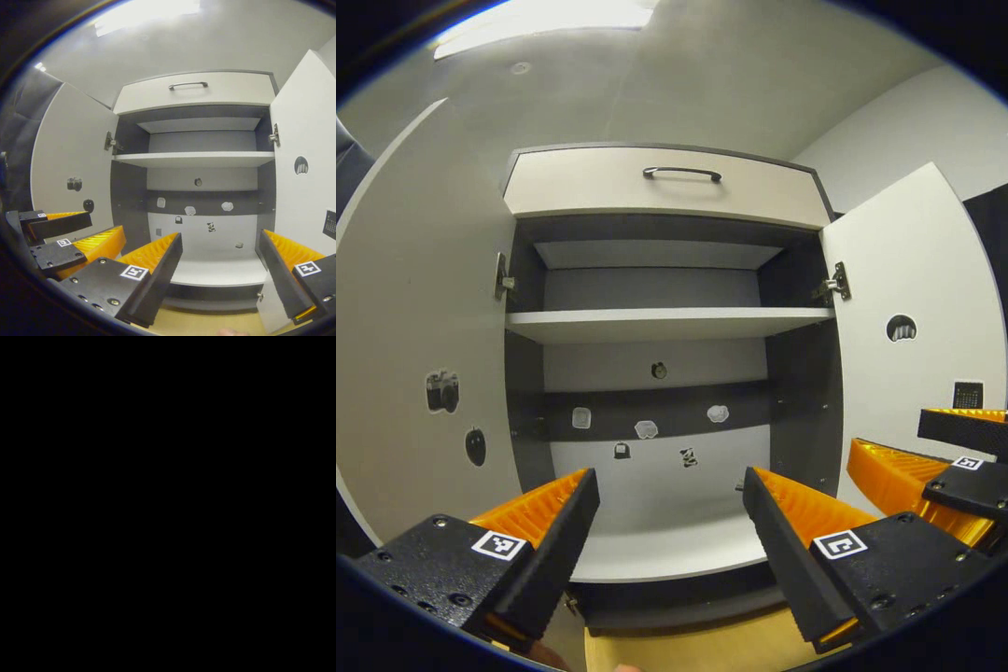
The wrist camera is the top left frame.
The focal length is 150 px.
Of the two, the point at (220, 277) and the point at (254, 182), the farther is the point at (254, 182).
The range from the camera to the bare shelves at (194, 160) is 17 inches.
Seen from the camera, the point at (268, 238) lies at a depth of 4 inches.
